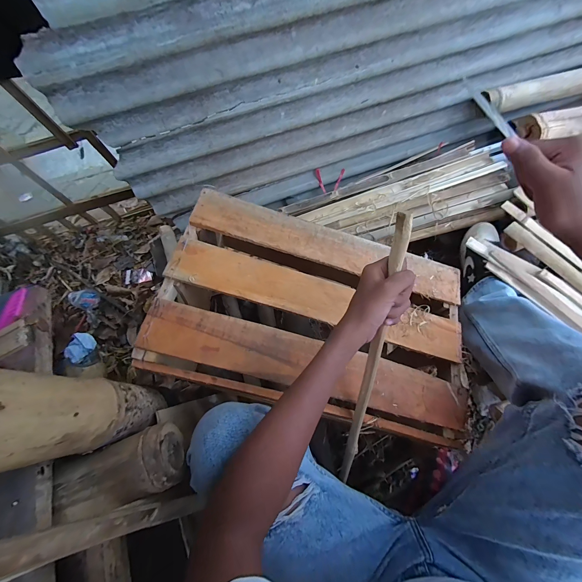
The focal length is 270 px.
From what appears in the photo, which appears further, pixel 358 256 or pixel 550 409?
pixel 358 256

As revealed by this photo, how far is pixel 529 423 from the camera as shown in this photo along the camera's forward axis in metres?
0.376

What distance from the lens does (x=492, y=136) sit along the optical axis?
3.227 ft

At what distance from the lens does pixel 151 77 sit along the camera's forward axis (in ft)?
1.955

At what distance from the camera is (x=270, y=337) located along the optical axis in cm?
47.3

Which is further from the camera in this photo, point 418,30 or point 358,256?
point 418,30

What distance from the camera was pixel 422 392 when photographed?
1.605ft

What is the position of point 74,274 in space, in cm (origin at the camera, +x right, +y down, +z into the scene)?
(-80.2, -6.3, 101.4)

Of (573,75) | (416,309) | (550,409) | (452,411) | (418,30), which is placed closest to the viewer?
(550,409)

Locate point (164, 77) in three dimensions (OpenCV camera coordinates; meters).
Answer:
(-0.278, -0.469, 0.603)

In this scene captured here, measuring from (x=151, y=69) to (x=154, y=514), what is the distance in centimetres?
80.1

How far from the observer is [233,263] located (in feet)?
1.674

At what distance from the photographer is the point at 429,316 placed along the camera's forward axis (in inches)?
21.46

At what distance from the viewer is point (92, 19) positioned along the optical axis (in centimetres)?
49.7

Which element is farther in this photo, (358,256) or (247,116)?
(247,116)

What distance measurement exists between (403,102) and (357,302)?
0.777 meters

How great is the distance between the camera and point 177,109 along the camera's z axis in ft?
2.161

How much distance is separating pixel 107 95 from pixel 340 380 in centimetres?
76.7

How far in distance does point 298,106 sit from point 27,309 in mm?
738

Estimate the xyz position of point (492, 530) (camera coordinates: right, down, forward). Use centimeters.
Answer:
(27.8, 33.1, 37.8)

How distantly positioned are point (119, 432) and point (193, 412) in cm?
17.0

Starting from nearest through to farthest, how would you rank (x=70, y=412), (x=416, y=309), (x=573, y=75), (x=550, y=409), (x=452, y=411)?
1. (x=70, y=412)
2. (x=550, y=409)
3. (x=452, y=411)
4. (x=416, y=309)
5. (x=573, y=75)

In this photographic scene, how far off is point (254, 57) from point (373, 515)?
36.64 inches
